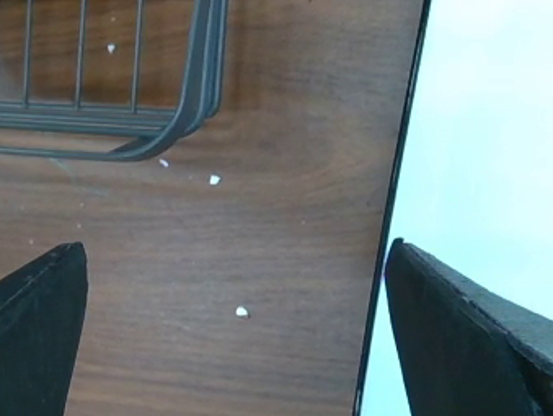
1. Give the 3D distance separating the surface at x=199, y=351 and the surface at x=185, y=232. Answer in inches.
Somewhere around 2.3 inches.
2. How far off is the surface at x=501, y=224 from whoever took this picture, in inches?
The depth is 9.7 inches.
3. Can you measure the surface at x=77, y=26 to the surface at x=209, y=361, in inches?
I get 7.2 inches.
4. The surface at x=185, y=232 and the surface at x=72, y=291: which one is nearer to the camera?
Looks like the surface at x=72, y=291.
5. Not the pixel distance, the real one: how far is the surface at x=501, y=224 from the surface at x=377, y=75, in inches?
It comes to 3.4 inches.
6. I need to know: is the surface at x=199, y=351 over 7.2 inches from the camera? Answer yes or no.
Yes.
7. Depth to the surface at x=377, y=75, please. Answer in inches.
11.3 inches from the camera.
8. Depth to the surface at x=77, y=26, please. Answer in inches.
Depth: 12.7 inches.
